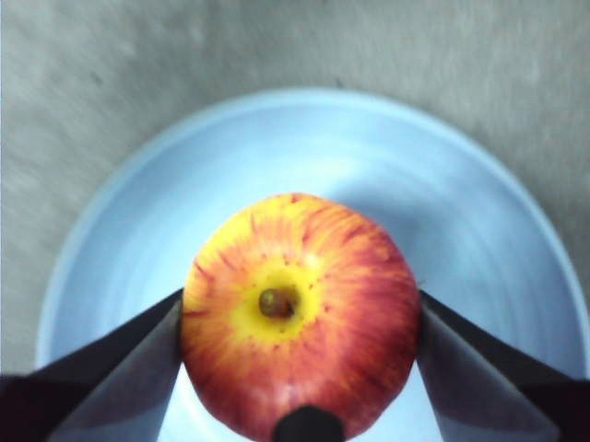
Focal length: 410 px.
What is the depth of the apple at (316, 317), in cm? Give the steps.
Actual size ≈ 6.3 cm
Edge pixels: (182, 317), (418, 317)
Size in the image = 418 - 182 = 236 px
Depth = focal length * actual size / size in the image = 410 * 6.3 / 236 = 10.9 cm
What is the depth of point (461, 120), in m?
0.182
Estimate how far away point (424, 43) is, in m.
0.190
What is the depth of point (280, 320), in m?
0.103
